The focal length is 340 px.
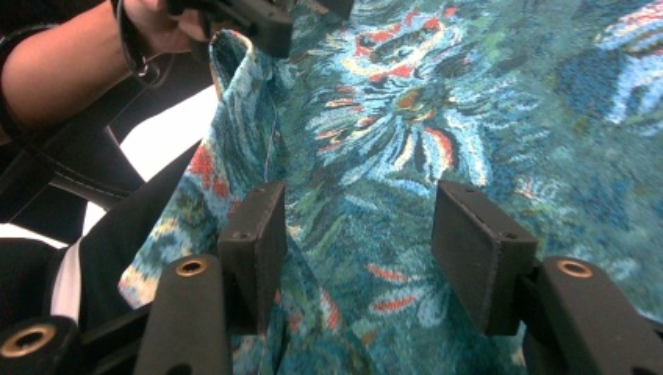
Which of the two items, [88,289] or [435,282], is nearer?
[435,282]

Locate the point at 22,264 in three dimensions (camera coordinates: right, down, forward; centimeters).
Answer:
(-28.9, 7.2, 31.7)

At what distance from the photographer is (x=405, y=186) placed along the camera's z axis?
139mm

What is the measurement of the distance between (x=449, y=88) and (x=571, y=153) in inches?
2.44

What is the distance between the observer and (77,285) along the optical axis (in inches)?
11.62

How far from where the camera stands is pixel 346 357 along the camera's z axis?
114mm

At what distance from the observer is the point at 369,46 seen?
0.682 feet

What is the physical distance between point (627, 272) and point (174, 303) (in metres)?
0.114

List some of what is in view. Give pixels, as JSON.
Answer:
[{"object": "cloth", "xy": [235, 157]}]

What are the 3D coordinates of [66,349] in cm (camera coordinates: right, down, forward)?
(-4.2, 2.6, 5.3)

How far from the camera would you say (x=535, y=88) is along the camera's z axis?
133 millimetres

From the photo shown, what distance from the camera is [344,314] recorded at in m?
0.122

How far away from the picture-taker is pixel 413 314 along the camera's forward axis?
0.113 m

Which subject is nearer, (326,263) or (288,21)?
(326,263)

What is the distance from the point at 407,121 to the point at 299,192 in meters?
0.061

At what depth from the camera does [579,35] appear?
0.138 m

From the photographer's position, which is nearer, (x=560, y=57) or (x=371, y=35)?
(x=560, y=57)

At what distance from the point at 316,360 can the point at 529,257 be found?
0.078m
